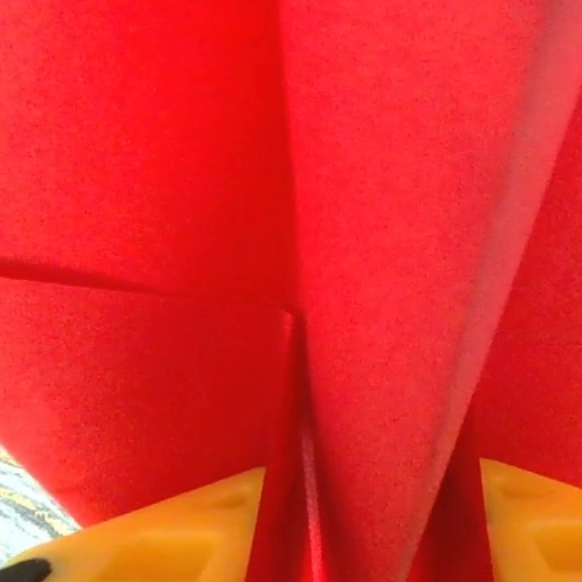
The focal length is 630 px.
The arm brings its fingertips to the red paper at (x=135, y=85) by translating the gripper 29 millimeters left, 58 millimeters up and 7 millimeters forward.
